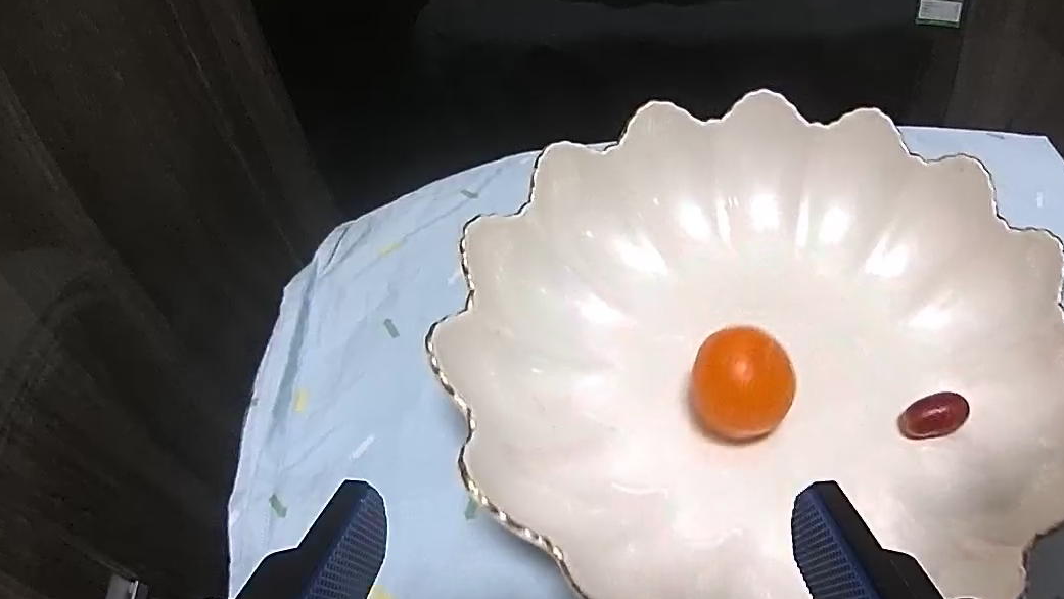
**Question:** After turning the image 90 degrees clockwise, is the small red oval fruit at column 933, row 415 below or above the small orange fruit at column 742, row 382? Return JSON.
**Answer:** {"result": "below"}

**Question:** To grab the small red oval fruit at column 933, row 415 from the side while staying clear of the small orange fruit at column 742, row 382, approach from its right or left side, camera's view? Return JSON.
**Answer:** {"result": "right"}

